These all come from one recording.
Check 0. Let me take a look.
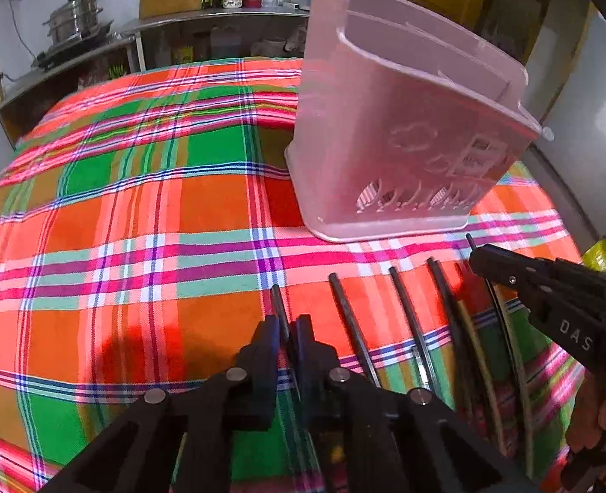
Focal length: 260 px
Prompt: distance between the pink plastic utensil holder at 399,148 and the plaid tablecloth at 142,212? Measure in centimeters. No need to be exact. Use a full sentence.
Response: The pink plastic utensil holder at 399,148 and the plaid tablecloth at 142,212 are 15 cm apart.

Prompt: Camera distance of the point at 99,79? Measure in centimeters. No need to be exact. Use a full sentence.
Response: From the viewpoint of this photo, the point at 99,79 is 67 cm away.

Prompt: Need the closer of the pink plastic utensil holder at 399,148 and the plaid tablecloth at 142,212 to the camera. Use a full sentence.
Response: From the camera's viewpoint, the closer of the pink plastic utensil holder at 399,148 and the plaid tablecloth at 142,212 is the pink plastic utensil holder.

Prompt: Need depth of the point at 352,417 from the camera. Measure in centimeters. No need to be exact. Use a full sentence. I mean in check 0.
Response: From where the picture was taken, the point at 352,417 is about 6 cm away.

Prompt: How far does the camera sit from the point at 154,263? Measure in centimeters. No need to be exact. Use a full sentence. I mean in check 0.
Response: The camera depth at the point at 154,263 is 13 cm.

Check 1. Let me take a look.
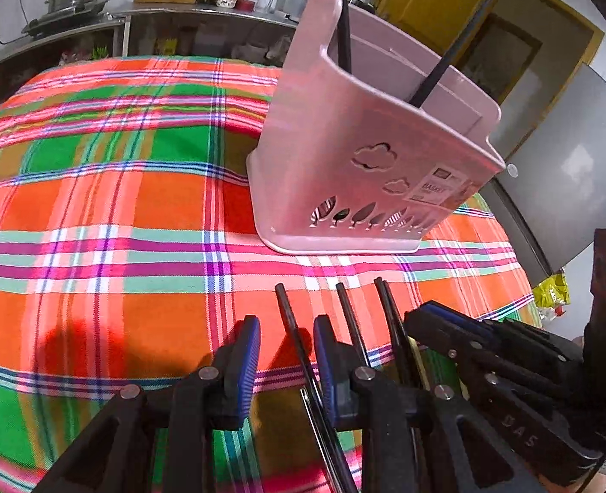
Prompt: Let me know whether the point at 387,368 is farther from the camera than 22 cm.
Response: no

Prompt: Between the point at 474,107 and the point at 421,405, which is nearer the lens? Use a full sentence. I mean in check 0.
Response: Of the point at 421,405 and the point at 474,107, the one in front from the camera's view is the point at 421,405.

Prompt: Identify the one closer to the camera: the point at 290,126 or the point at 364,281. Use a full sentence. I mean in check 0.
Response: Out of the point at 290,126 and the point at 364,281, closest to the camera is the point at 364,281.

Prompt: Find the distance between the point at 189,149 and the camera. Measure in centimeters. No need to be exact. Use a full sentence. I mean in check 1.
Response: From the lens, the point at 189,149 is about 17 cm away.

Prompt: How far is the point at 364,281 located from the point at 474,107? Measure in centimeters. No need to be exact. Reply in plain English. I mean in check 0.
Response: Straight-line distance, the point at 364,281 to the point at 474,107: 11 cm.

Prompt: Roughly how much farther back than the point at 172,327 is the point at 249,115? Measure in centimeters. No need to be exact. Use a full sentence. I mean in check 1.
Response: The front-to-back separation from the point at 172,327 back to the point at 249,115 is 11 cm.

